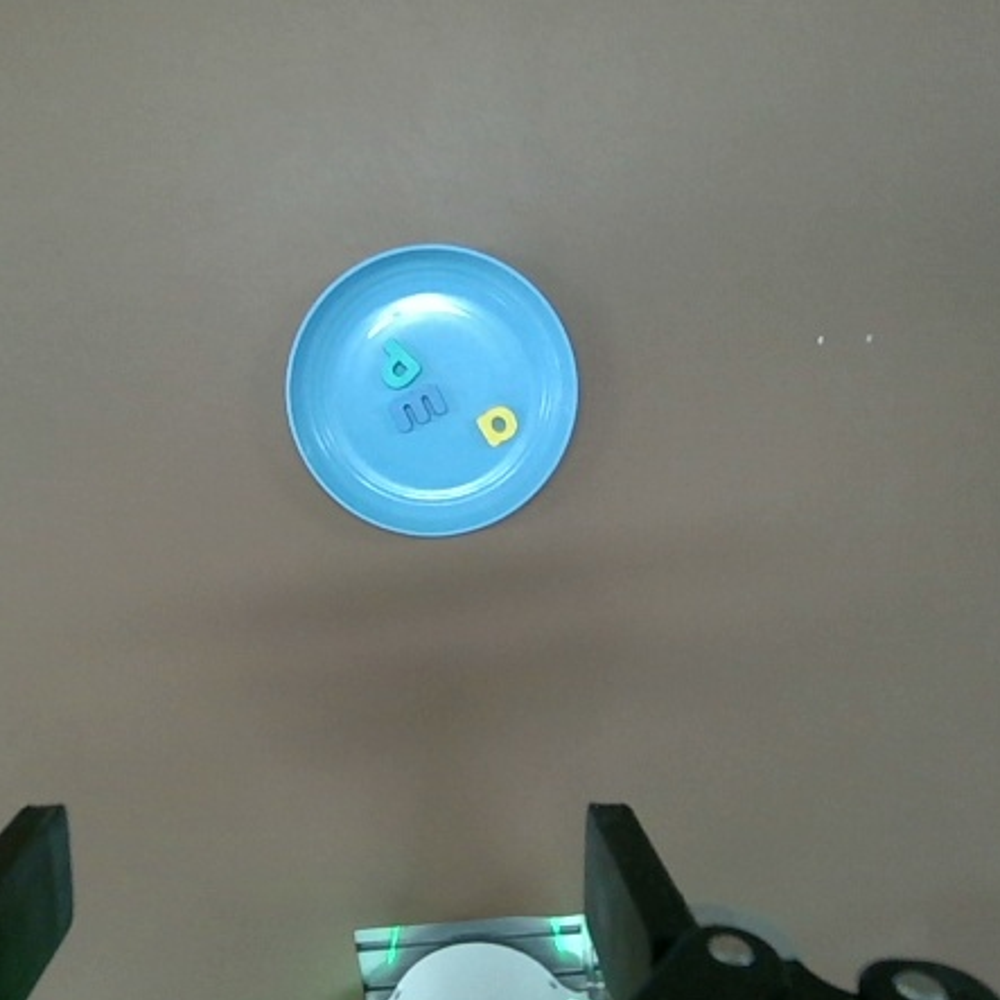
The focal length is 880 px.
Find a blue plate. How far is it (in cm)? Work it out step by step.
Pixel: (432, 360)
Opposite edges: (330, 288), (534, 492)
Size in the image = √((534 - 330)² + (492 - 288)²) = 288 px
Actual size ≈ 19.7 cm
Distance from the camera = focal length · actual size / size in the image = 880 · 19.7 / 288 = 60.2 cm
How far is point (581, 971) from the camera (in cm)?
69.2
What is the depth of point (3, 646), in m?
0.672
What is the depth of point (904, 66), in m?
0.558
